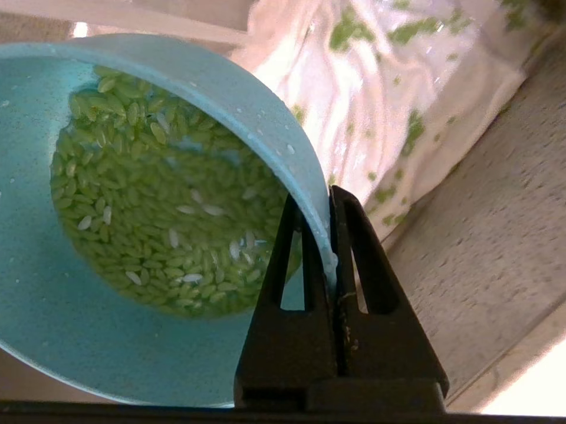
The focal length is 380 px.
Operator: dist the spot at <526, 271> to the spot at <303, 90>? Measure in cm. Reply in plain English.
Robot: Measured point to point, the spot at <526, 271> and the spot at <303, 90> are 22.4 cm apart.
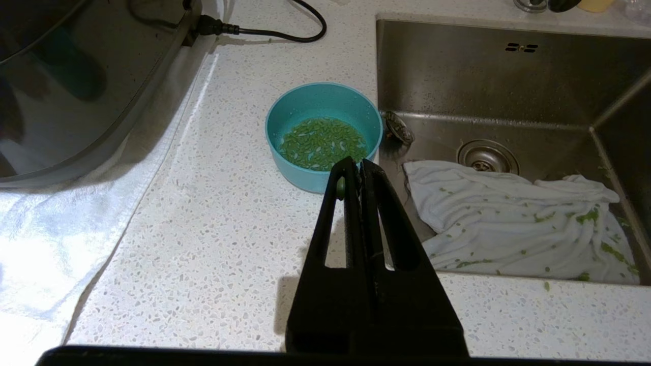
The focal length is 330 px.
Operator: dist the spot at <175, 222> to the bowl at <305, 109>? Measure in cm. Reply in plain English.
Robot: Measured point to point, the spot at <175, 222> and the bowl at <305, 109> are 16.4 cm apart.
